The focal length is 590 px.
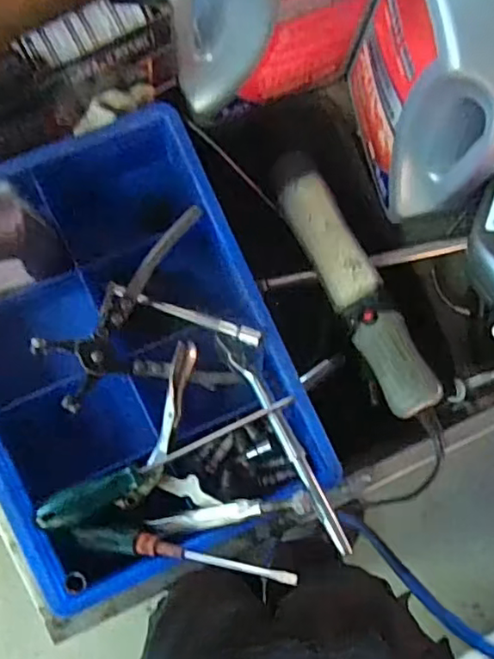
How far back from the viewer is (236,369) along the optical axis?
0.543 m

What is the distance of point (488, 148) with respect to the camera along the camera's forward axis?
519 millimetres

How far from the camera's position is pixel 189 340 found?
21.12 inches

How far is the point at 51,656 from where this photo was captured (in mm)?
1418

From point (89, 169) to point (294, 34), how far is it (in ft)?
0.749

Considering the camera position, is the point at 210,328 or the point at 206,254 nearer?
the point at 210,328

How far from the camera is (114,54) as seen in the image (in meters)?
0.550

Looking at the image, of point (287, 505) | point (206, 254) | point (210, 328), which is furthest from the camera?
point (206, 254)

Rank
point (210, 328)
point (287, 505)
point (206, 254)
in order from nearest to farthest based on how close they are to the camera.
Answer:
1. point (287, 505)
2. point (210, 328)
3. point (206, 254)

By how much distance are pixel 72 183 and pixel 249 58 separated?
20.4 cm

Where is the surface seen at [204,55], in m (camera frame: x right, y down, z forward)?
(-0.038, -0.258, 0.617)

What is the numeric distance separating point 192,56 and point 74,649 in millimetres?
1404

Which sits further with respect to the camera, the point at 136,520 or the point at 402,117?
the point at 402,117

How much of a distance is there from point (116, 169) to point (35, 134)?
86 millimetres

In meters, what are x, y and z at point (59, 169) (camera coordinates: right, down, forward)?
(-0.161, -0.135, 0.555)

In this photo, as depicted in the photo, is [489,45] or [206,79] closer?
[489,45]

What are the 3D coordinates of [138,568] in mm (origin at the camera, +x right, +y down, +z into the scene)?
(-92, 207, 495)

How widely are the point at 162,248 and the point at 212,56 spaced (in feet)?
0.683

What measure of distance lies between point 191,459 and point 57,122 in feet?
1.108

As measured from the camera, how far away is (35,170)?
1.791ft

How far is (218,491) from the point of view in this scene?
0.568m

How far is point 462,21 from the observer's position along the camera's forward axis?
19.50 inches

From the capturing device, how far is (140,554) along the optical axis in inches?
19.37
